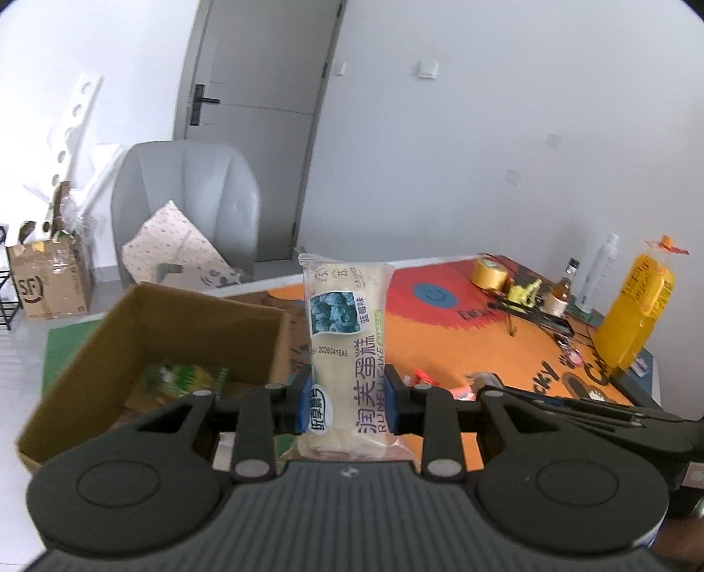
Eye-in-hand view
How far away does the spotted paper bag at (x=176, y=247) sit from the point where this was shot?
0.854 m

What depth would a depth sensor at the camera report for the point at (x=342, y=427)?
0.129 m

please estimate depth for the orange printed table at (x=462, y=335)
0.512 m

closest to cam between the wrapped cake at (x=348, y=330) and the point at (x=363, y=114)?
the wrapped cake at (x=348, y=330)

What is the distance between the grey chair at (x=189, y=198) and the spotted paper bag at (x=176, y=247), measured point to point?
0.175 m

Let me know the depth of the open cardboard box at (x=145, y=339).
0.289 m

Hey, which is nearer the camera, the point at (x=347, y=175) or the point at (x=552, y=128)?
the point at (x=552, y=128)

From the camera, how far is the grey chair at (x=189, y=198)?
0.915 m

